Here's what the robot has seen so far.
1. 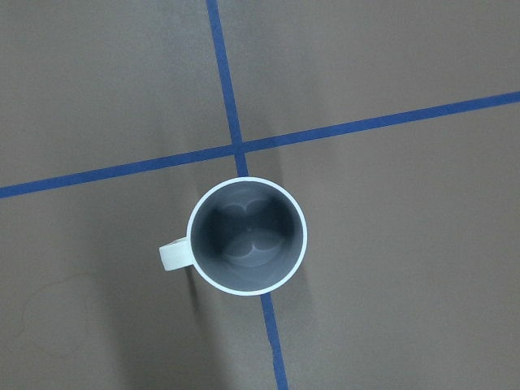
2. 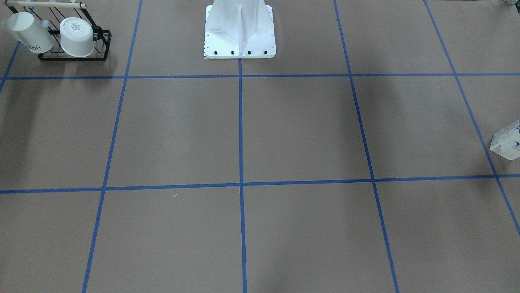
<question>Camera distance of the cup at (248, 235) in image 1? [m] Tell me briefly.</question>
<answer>0.356 metres from the camera.</answer>
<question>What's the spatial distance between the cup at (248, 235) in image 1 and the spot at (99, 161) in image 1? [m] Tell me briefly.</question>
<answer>About 0.158 metres.</answer>
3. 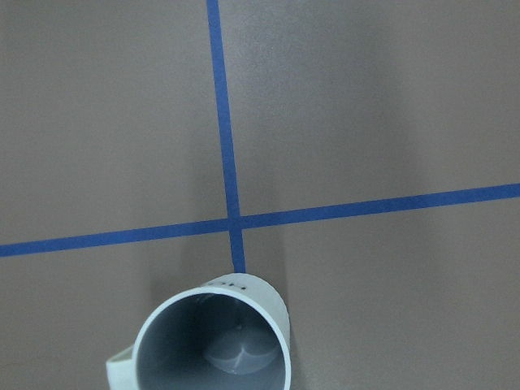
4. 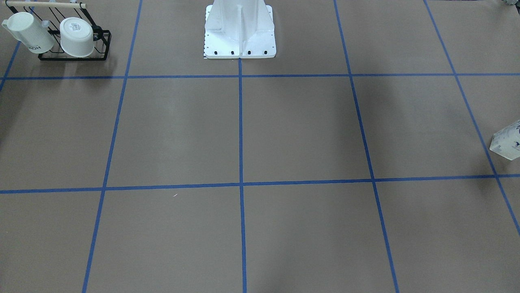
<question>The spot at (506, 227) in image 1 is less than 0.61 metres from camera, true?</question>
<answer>Yes.</answer>
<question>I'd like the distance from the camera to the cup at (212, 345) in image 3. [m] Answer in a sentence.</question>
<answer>It's about 0.288 metres away.</answer>
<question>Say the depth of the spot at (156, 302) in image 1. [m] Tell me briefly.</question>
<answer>Roughly 0.357 metres.</answer>
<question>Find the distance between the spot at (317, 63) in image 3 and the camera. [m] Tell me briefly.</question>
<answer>0.302 metres from the camera.</answer>
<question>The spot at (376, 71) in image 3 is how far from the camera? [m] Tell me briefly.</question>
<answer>Roughly 0.296 metres from the viewpoint.</answer>
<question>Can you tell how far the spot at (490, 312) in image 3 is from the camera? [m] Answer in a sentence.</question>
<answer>The spot at (490, 312) in image 3 sits about 0.272 metres away.</answer>
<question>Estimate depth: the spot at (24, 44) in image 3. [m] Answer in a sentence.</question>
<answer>It's 0.331 metres away.</answer>
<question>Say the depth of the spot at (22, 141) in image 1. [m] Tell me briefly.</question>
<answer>Roughly 0.356 metres from the viewpoint.</answer>
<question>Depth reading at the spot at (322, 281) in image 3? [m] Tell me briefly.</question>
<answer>Maybe 0.286 metres.</answer>
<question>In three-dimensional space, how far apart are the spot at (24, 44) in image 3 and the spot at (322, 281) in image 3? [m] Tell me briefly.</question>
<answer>Roughly 0.327 metres in a straight line.</answer>
